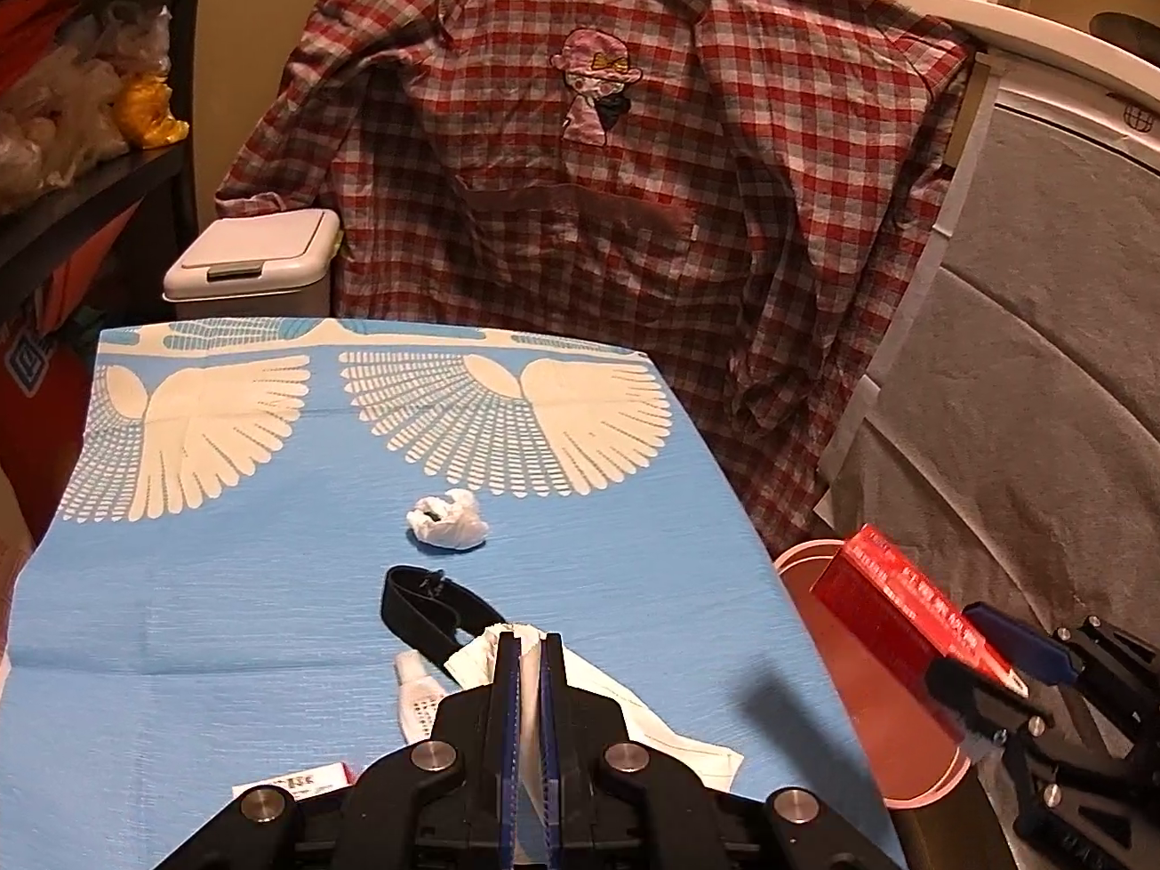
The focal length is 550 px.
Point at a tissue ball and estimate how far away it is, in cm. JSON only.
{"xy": [447, 522], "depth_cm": 29.8}
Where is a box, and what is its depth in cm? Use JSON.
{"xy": [905, 614], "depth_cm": 16.0}
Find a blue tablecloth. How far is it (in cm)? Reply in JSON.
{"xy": [220, 609], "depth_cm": 25.1}
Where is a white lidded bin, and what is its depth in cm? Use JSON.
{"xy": [256, 267], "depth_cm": 48.4}
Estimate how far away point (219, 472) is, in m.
0.314
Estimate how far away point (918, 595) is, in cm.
16.7
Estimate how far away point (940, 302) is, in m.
0.397
